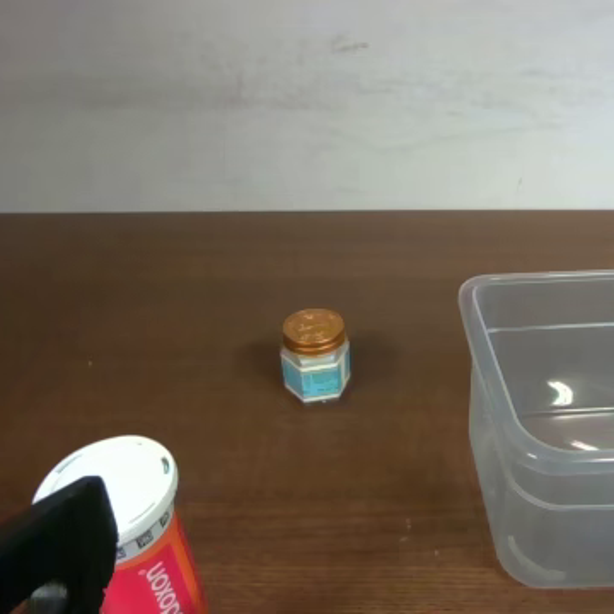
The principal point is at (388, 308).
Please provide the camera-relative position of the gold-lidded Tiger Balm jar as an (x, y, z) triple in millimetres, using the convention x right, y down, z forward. (-44, 30, 340)
